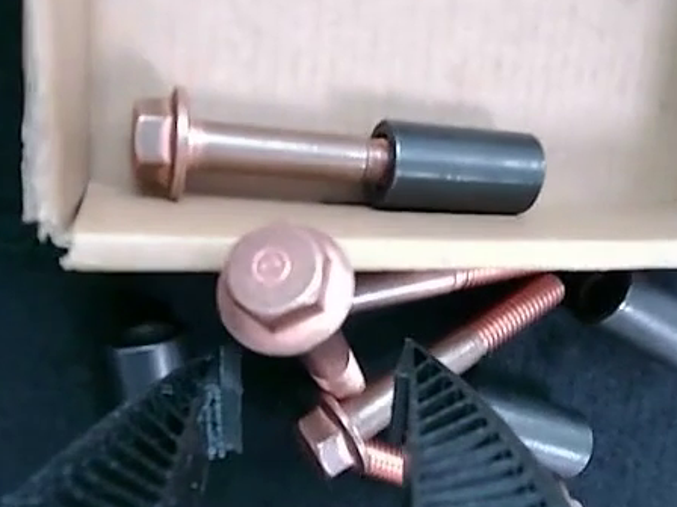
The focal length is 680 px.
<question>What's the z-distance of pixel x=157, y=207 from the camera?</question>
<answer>12.6 centimetres</answer>
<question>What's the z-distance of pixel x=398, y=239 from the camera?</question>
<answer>11.9 centimetres</answer>
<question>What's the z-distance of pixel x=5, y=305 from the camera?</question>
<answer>13.7 centimetres</answer>
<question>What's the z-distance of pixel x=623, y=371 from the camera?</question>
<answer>17.6 centimetres</answer>
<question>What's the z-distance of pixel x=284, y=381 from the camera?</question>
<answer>15.4 centimetres</answer>
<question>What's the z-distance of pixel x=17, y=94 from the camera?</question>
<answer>13.1 centimetres</answer>
